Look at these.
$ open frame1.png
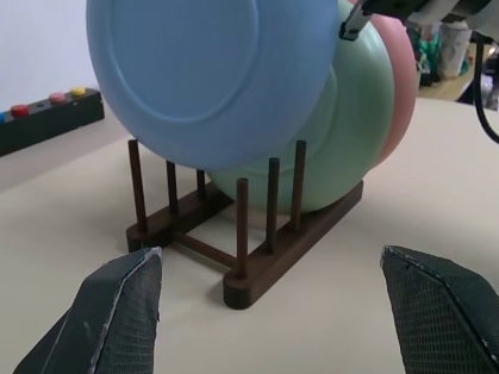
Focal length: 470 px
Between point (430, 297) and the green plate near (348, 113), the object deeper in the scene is the green plate near (348, 113).
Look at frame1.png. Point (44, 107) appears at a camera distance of 57.2 cm.
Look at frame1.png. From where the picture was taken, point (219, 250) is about 36.2 cm away.
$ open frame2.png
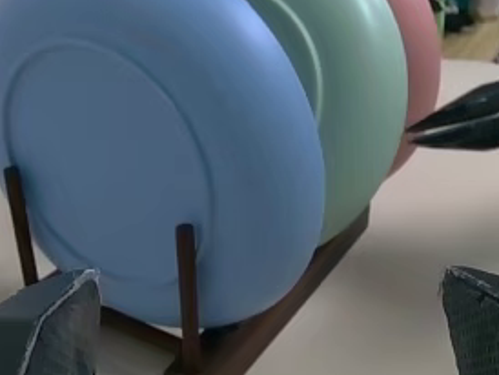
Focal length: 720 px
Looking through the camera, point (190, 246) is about 27.2 cm away.
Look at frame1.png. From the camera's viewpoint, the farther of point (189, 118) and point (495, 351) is point (189, 118).
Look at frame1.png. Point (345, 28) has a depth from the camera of 29.7 cm.
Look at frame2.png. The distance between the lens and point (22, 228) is 32.1 cm.
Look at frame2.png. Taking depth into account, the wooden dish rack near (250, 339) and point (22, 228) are 11.5 cm apart.
